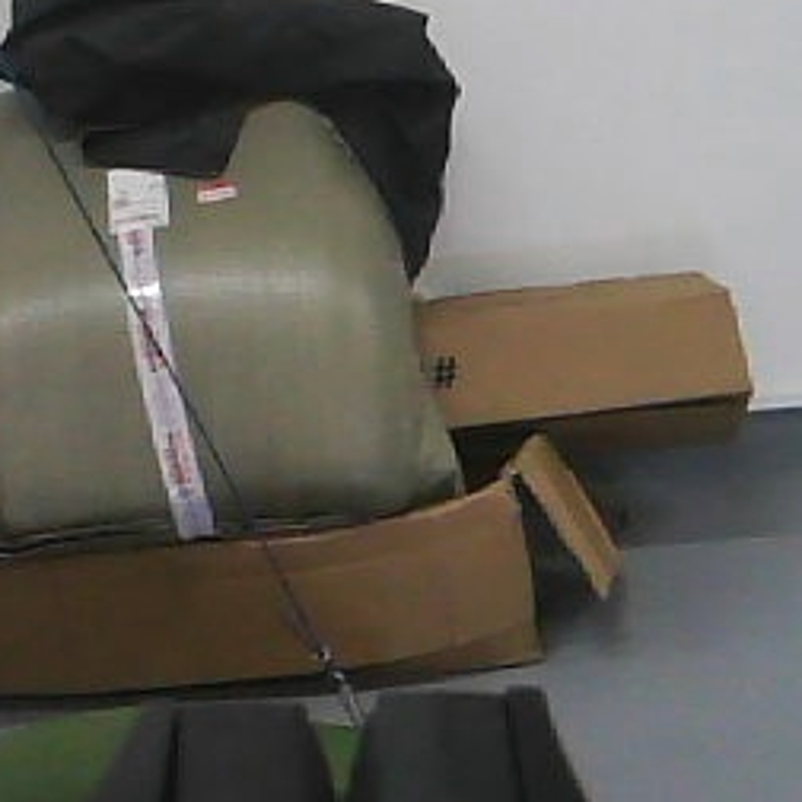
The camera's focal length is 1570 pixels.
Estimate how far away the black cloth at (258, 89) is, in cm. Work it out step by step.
Real size ≈ 63.1 cm
Edges: (10, 1), (448, 157)
Apparent size = √((448 − 10)² + (157 − 1)²) = 465 px
Depth = focal length × real size / apparent size = 1570 × 63.1 / 465 = 213.0 cm
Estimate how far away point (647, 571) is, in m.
2.277
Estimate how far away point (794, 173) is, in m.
2.391
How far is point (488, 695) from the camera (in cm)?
11.8
